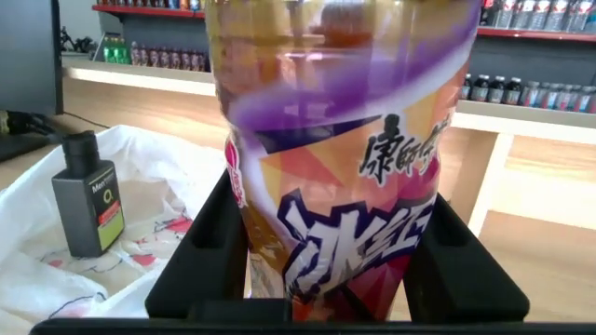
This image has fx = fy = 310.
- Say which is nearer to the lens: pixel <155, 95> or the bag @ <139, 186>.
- The bag @ <139, 186>.
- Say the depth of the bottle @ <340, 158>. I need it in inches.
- About 2.5 in.
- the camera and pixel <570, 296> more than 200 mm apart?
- Yes.
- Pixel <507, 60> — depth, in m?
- About 1.680 m.
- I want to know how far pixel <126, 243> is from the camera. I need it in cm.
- About 36.7 cm.
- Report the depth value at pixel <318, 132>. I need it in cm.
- About 6.1 cm.
